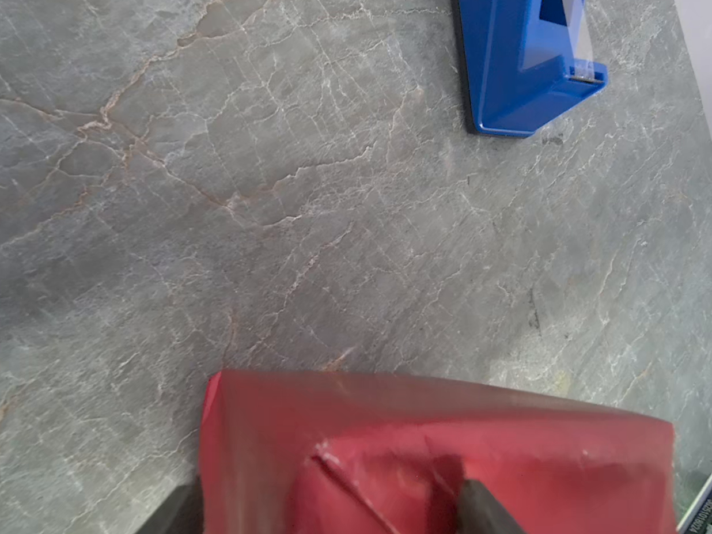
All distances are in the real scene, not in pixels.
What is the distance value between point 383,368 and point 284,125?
0.147 meters

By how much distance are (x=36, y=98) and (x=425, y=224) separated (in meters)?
0.219

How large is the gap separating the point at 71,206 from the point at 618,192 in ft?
1.393

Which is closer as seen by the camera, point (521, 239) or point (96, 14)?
point (96, 14)

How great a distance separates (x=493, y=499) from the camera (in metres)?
0.085

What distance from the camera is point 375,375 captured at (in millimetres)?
219

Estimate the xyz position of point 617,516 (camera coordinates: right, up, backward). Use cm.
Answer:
(7.9, -7.1, -12.3)

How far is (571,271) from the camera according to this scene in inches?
13.30

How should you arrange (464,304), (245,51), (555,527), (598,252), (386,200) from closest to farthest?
(555,527) < (245,51) < (386,200) < (464,304) < (598,252)

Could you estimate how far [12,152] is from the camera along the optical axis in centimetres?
15.8

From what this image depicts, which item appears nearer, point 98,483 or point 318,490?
point 318,490

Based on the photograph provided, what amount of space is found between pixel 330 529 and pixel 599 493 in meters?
0.089

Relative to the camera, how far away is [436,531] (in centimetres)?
9.0

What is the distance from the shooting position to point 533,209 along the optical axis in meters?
0.321

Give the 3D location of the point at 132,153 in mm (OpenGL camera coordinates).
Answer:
(-109, 51, -182)

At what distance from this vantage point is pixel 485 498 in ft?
0.281

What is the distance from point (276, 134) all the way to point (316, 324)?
103 mm

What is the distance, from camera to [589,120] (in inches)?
14.53

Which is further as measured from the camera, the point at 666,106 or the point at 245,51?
the point at 666,106

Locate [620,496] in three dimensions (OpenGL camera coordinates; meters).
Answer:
(0.080, -0.066, -0.124)

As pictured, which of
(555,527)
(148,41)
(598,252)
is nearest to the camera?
(555,527)

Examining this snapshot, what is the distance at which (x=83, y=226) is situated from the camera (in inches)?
6.63

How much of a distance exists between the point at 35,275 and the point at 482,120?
10.90 inches
